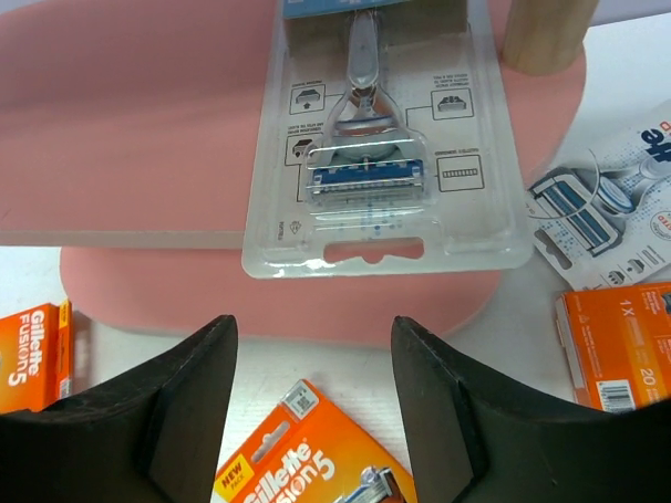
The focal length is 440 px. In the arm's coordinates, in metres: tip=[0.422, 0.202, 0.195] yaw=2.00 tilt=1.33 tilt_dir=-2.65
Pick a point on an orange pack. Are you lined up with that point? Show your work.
Orange pack: at (308, 470)
Spot straight below the gripper: (370, 403)
Error right in the picture ≈ -0.040 m
Error up in the picture ≈ -0.046 m
Picture right, in the arm's axes = (cos(yaw), sin(yaw)) = (cos(2.00), sin(2.00)) = (-0.416, 0.909)
Picture up, in the arm's axes = (-sin(yaw), cos(yaw)) = (-0.909, -0.416)
Move = error right × picture right + error up × picture up = -0.040 × (-0.416, 0.909) + (-0.046) × (-0.909, -0.416) = (0.058, -0.017) m
Goal = tip + move = (0.422, 0.202) + (0.058, -0.017) = (0.480, 0.185) m
Length of the move = √(0.058² + (-0.017)²) = 0.060 m
Lined up (within 0.02 m)? 0.060 ≥ 0.02, so no
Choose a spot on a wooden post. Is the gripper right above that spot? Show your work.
Wooden post: at (546, 30)
Spot straight below the gripper: (370, 403)
Error right in the picture ≈ 0.095 m
Error up in the picture ≈ 0.100 m
Picture right, in the arm's axes = (cos(yaw), sin(yaw)) = (cos(2.00), sin(2.00)) = (-0.416, 0.909)
Picture up, in the arm's axes = (-sin(yaw), cos(yaw)) = (-0.909, -0.416)
Move = error right × picture right + error up × picture up = 0.095 × (-0.416, 0.909) + 0.100 × (-0.909, -0.416) = (-0.130, 0.045) m
Goal = tip + move = (0.422, 0.202) + (-0.130, 0.045) = (0.292, 0.247) m
Length of the move = √((-0.130)² + 0.045²) = 0.138 m
Lined up (within 0.02 m)? 0.138 ≥ 0.02, so no
